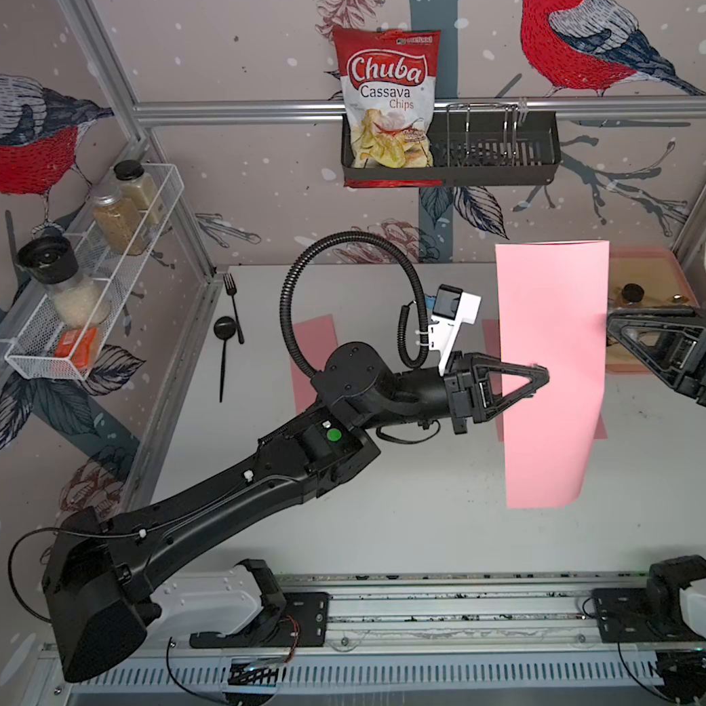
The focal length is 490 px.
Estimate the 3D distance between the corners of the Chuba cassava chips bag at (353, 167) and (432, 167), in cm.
14.4
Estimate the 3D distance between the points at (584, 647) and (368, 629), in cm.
32.1
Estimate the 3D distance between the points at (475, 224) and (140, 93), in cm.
75.1
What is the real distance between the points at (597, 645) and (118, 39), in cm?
124.9
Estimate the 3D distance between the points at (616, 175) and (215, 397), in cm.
99.4
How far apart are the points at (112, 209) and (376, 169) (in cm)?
42.7
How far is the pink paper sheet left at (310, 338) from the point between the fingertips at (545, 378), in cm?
69.2
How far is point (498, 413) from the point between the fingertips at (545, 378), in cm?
6.2
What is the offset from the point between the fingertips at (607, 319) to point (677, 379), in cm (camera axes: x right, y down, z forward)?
5.1, 5.3, -3.2
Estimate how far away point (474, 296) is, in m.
0.509
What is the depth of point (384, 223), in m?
1.206
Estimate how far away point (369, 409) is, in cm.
49.2
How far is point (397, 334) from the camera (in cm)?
59.2
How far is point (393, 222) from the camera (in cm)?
120.4
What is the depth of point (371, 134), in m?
0.867
